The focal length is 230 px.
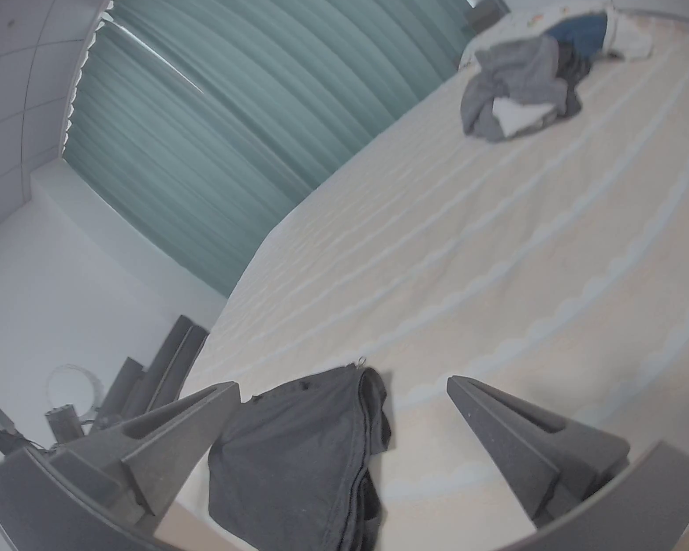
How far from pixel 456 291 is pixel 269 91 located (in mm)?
1661

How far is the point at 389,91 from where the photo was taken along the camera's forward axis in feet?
3.87

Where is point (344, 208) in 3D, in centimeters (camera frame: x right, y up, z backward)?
(0.1, 19.6, -65.8)

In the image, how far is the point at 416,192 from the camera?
0.41 metres

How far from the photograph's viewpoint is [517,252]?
0.20 m

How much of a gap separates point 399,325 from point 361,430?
0.12 meters

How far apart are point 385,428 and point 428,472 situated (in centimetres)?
5.4

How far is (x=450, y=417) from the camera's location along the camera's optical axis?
0.516ft

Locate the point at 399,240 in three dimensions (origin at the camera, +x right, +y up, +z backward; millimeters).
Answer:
(88, 56, -361)

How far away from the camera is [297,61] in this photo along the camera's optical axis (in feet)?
3.50

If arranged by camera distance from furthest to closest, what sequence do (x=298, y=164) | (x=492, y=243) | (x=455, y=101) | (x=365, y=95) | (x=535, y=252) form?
(x=298, y=164) > (x=365, y=95) > (x=455, y=101) > (x=492, y=243) > (x=535, y=252)

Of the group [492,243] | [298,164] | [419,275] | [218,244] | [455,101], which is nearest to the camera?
[492,243]

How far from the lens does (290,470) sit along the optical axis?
0.21 metres

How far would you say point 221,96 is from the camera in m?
1.18

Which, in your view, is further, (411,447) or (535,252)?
(535,252)

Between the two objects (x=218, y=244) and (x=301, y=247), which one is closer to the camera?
(x=301, y=247)

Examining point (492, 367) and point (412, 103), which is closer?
point (492, 367)

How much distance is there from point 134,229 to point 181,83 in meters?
1.59

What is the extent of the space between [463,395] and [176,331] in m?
2.52

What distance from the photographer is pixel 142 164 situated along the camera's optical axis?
4.759ft

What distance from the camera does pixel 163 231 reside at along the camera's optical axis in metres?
1.90

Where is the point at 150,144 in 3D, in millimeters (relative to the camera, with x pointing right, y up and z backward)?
(-1604, 1081, -1349)

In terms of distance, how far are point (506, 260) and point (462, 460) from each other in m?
0.18
